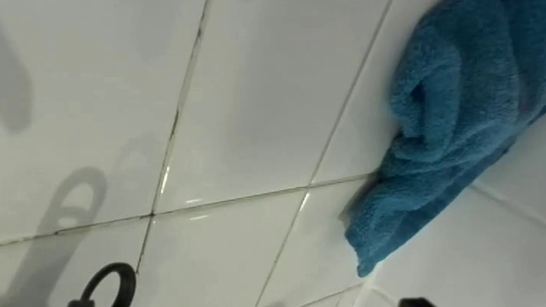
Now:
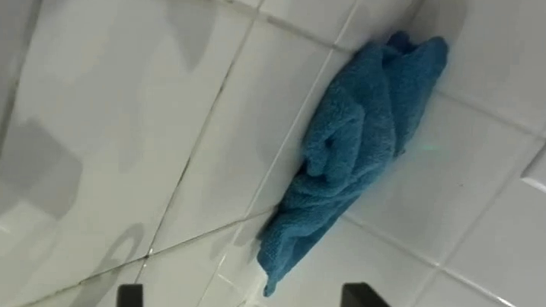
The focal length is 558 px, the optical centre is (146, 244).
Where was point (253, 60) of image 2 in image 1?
out of view
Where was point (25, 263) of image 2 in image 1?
out of view
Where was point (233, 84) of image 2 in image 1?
[220, 27]
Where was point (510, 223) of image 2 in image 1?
out of view
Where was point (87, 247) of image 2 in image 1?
[51, 197]
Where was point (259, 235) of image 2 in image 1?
[350, 207]
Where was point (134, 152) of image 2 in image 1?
[81, 101]
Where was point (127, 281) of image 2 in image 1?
[132, 239]
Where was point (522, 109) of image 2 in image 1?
out of view
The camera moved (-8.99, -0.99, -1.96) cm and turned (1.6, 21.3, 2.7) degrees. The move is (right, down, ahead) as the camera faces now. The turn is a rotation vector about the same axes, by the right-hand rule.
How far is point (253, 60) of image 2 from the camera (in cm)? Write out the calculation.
In image 1: out of view, so can't triangulate
Estimated depth ≈ 23.0 cm
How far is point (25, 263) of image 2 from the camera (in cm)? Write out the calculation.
In image 1: out of view, so can't triangulate
Estimated depth ≈ 17.6 cm
